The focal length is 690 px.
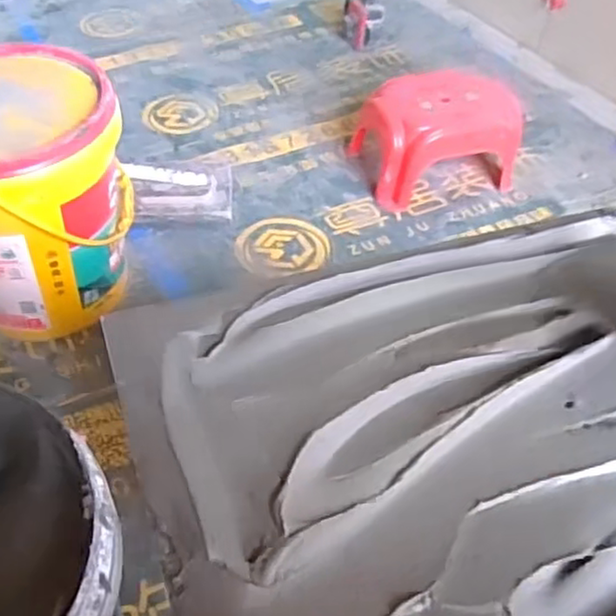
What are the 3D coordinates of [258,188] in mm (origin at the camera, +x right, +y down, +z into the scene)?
(-104, -234, 1373)

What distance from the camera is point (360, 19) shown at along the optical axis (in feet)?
5.565

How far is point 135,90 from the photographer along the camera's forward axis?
1556 mm

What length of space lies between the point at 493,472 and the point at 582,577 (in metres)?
0.089

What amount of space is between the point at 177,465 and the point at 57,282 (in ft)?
1.855

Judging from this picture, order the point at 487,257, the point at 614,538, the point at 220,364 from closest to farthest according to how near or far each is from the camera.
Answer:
1. the point at 614,538
2. the point at 220,364
3. the point at 487,257

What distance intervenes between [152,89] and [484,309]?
1.161m

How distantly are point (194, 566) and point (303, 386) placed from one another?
18.1 centimetres

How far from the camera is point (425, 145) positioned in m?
1.296

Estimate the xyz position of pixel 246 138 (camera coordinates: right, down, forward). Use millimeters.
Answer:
(-138, -359, 1488)

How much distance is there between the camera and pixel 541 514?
0.527 m

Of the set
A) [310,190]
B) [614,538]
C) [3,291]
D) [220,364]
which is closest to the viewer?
[614,538]

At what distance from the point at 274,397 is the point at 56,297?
564 millimetres

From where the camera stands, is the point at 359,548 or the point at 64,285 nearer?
the point at 359,548

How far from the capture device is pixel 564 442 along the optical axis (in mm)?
574

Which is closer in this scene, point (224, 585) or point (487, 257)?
point (224, 585)

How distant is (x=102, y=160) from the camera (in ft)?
3.007

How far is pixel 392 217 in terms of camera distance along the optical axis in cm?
133.2

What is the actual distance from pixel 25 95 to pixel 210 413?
61.3 cm

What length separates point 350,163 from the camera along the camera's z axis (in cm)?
144.6

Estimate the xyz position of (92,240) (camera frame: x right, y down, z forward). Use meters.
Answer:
(-0.321, -0.099, 0.989)

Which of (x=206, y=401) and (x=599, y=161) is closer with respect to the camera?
(x=206, y=401)

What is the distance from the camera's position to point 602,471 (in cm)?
55.9
